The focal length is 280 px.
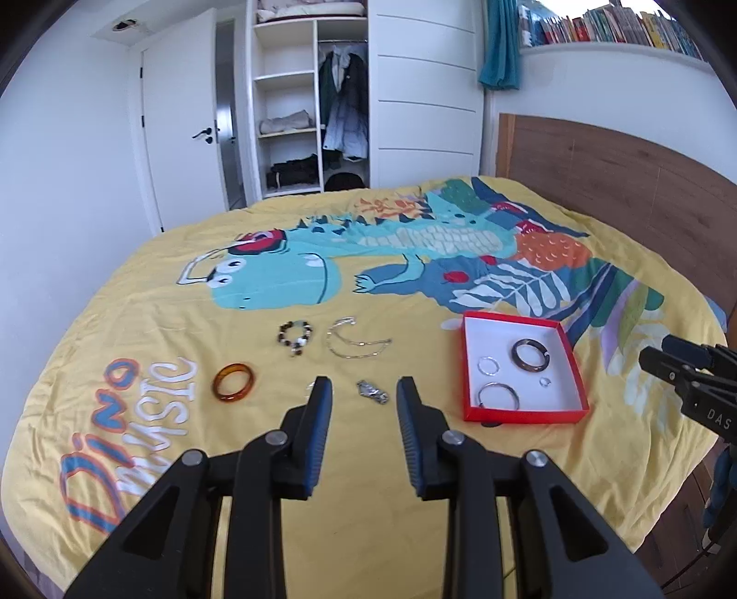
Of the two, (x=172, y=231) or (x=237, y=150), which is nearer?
(x=172, y=231)

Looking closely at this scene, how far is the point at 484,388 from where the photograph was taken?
398mm

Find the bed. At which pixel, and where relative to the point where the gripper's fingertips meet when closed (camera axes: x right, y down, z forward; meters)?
(376,507), offset (0.013, 0.187, 0.134)

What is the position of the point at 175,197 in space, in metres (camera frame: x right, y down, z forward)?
(-1.456, -0.867, 1.697)

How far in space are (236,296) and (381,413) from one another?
1.392 feet

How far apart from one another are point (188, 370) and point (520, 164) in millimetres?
1623

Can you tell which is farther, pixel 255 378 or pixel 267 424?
pixel 255 378

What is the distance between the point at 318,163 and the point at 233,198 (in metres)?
0.731

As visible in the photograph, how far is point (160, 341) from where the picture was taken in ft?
1.538

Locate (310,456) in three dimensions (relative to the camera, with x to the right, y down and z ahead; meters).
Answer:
(-0.016, 0.042, 0.073)

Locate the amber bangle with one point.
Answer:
[233, 390]

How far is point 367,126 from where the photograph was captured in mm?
1373

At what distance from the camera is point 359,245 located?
2.541 ft

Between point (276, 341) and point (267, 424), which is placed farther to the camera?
point (276, 341)

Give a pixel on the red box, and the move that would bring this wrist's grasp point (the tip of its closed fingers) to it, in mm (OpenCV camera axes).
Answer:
(525, 419), offset (226, 119, 199)

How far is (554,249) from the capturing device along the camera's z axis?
658 mm

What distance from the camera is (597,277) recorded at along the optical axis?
0.520 m

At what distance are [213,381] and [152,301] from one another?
37.9 cm

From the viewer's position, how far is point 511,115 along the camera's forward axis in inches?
43.44

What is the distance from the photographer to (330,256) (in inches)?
29.00
